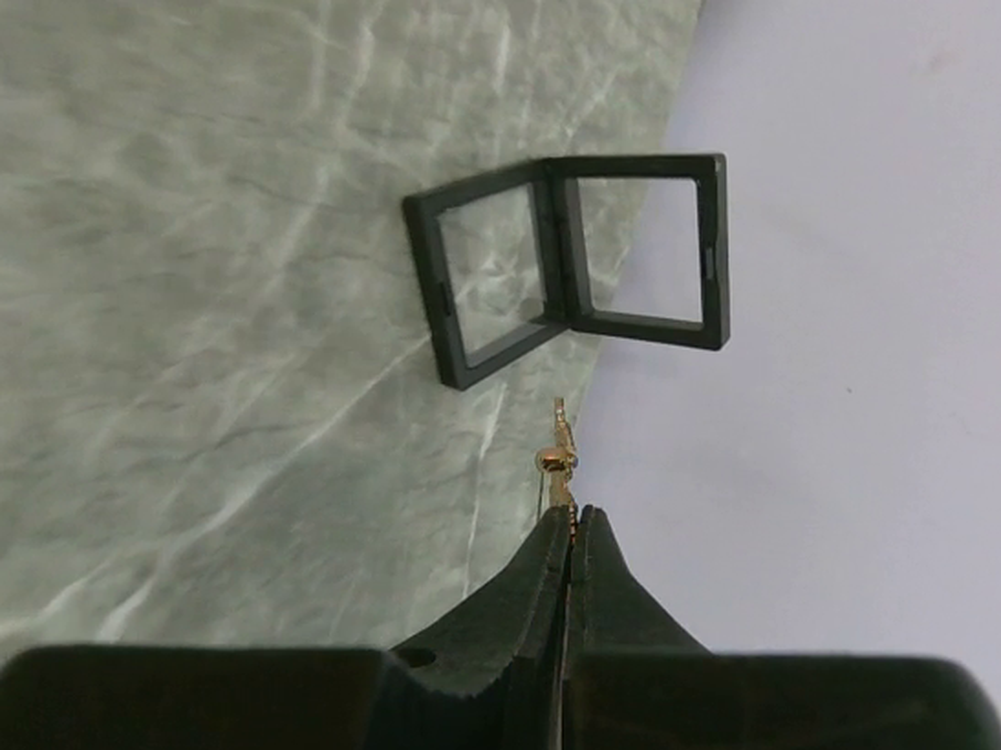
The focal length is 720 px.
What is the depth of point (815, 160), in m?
0.354
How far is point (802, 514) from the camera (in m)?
0.328
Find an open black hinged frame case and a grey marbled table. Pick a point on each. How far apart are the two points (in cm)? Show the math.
Open black hinged frame case: at (571, 257), depth ≈ 28.5 cm
Grey marbled table: at (204, 275), depth ≈ 18.7 cm
Gap in the image plane ≈ 9.7 cm
Depth gap = 28.5 − 18.7 = 9.8 cm
Straight-line distance = √(gap in the image plane² + depth gap²) = √(9.7² + 9.8²) = 13.8 cm
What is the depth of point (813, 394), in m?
0.334
